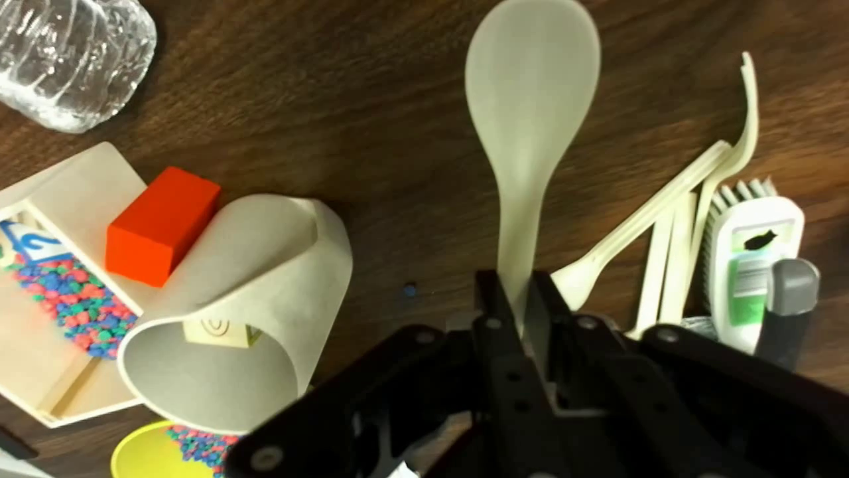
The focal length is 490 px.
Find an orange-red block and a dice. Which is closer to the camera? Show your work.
Orange-red block: at (149, 232), depth: about 22.6 cm
Dice: at (218, 333), depth: about 25.6 cm
Depths: 22.6 < 25.6
Closer to the camera: orange-red block
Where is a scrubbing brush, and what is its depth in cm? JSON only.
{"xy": [749, 259], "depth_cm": 25.0}
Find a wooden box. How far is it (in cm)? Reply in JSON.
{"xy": [93, 179], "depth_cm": 24.5}
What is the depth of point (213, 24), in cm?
22.2
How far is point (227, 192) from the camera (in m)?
0.275
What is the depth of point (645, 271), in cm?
28.8
